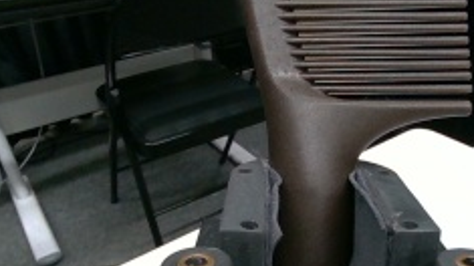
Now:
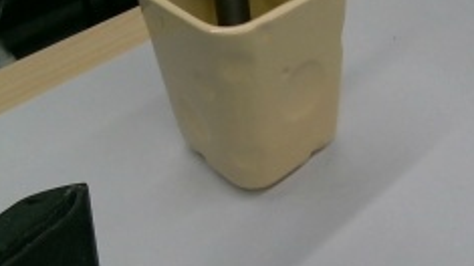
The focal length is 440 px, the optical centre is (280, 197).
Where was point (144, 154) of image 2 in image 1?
out of view
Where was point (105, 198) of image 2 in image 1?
out of view
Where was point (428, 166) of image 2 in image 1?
out of view
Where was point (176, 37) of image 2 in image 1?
out of view
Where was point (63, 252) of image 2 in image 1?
on the gripper
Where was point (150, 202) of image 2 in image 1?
out of view
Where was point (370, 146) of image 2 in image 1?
out of view
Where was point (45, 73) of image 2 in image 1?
out of view
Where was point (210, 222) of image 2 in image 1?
out of view
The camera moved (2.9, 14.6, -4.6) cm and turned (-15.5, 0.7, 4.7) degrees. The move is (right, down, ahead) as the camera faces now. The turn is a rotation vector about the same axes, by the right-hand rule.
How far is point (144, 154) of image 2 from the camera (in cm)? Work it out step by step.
Same point in image 1: out of view, so can't triangulate
Depth ≈ 28.9 cm
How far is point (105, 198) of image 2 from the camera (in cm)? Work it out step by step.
Same point in image 1: out of view, so can't triangulate
Depth ≈ 26.7 cm
